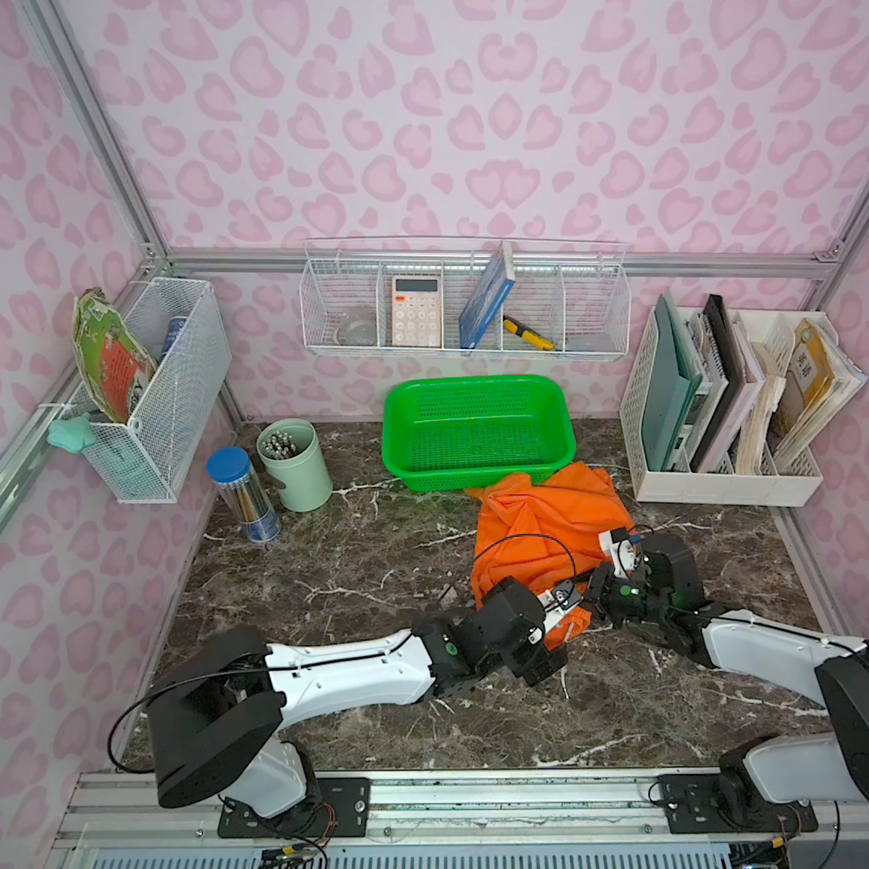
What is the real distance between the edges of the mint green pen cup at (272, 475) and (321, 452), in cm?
10.3
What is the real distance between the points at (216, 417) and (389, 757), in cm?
80.6
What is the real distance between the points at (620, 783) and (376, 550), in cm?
54.9
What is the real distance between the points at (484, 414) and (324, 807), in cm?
78.6
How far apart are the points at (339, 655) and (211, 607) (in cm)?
54.8
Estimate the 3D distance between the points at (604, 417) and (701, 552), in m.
0.380
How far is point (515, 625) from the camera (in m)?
0.612
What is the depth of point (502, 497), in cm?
99.8
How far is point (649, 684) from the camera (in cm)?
85.9
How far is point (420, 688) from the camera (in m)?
0.560
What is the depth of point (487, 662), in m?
0.620
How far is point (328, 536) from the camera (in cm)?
104.0
